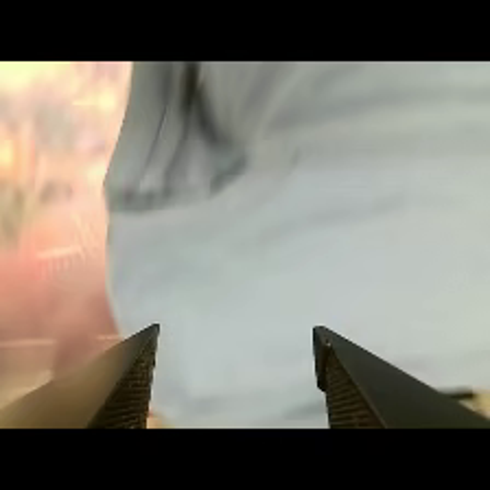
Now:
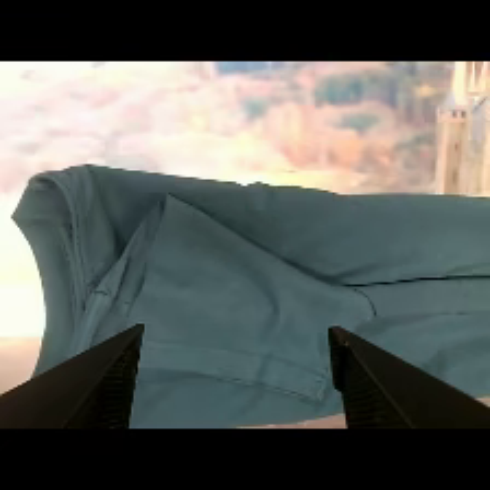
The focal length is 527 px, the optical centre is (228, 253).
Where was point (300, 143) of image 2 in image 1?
out of view
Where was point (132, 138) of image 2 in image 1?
out of view
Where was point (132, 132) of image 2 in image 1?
out of view
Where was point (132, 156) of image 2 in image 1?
out of view
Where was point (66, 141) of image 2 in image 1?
out of view
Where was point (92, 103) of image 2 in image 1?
out of view
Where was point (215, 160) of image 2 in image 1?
out of view
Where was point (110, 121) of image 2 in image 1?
out of view
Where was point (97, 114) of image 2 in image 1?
out of view
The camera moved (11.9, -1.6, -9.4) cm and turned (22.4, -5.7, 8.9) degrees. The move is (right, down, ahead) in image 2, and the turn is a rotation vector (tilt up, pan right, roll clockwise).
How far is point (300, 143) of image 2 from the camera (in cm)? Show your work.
In image 1: out of view, so can't triangulate
Estimated depth ≈ 40.4 cm
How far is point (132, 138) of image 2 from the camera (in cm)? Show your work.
In image 1: out of view, so can't triangulate
Estimated depth ≈ 36.7 cm
